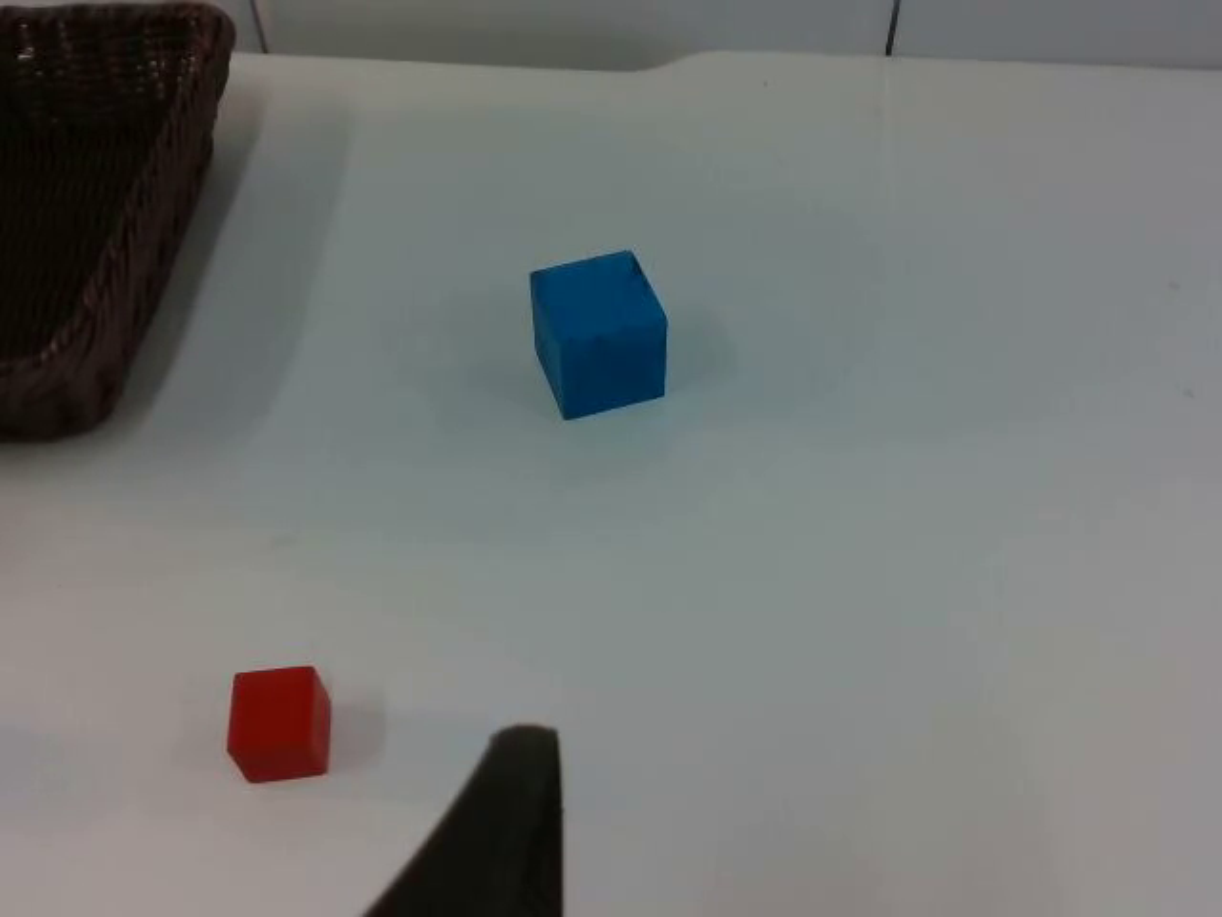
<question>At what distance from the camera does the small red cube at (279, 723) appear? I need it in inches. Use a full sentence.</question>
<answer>The image puts the small red cube at (279, 723) at a depth of 15.7 inches.</answer>
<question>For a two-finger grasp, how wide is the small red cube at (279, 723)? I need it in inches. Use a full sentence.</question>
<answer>The physical width of the small red cube at (279, 723) comes out to 1.4 inches.</answer>
